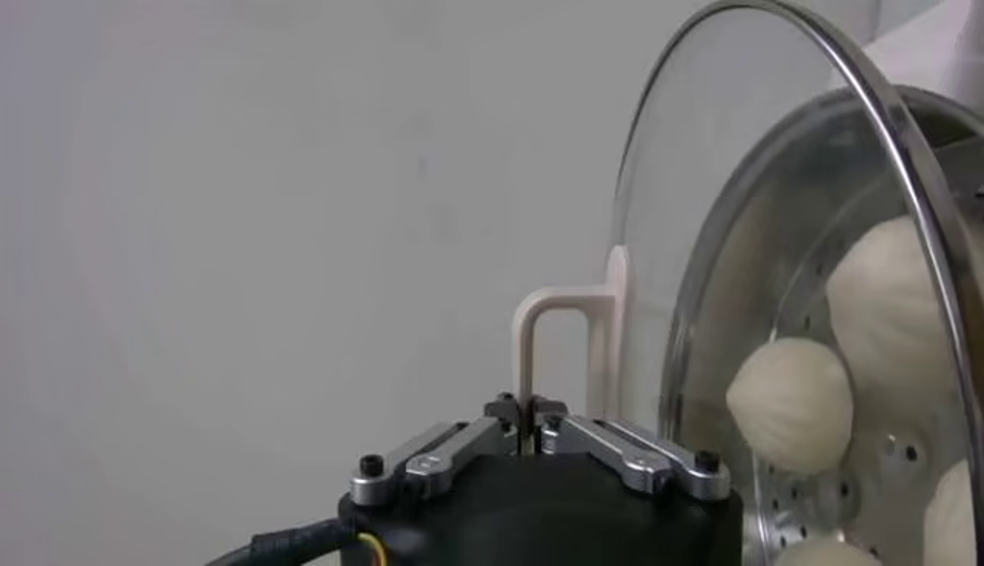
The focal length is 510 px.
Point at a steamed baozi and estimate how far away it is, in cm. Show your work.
Pixel: (791, 403)
Edge pixels: (771, 344), (813, 471)
Size in the image = sqrt((813 - 771)^2 + (471 - 344)^2) = 134 px
Actual size ≈ 7.4 cm
Depth = focal length * actual size / size in the image = 510 * 7.4 / 134 = 28.2 cm
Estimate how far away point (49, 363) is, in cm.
55.1
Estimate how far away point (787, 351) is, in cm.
29.8
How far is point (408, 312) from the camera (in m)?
0.553
